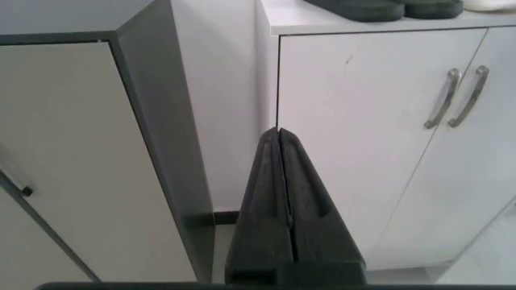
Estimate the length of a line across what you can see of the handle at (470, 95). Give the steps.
Physical size ≈ 6.9 cm
Edge pixels: (453, 127), (486, 67)
Size in pixels = √((486 - 453)² + (127 - 67)²) = 68 px
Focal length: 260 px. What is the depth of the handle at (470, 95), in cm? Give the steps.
Distance = focal length × physical size / size in pixels = 260 × 6.9 / 68 = 26.4 cm
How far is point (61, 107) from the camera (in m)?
0.257
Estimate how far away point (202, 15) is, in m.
0.410
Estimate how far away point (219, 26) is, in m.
0.420
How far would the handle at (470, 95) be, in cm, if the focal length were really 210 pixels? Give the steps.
Distance = focal length × physical size / size in pixels = 210 × 6.9 / 68 = 21.3 cm
